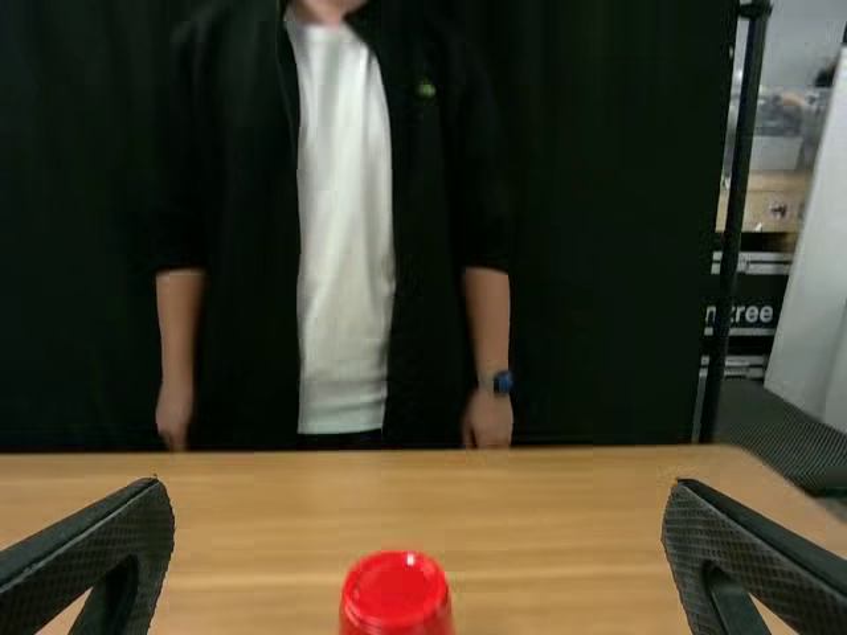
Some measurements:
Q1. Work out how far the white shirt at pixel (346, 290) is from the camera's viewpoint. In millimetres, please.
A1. 686 mm.

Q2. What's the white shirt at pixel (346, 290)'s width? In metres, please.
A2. 0.117 m.

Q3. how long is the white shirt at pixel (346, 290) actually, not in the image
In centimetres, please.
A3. 53.1 cm.

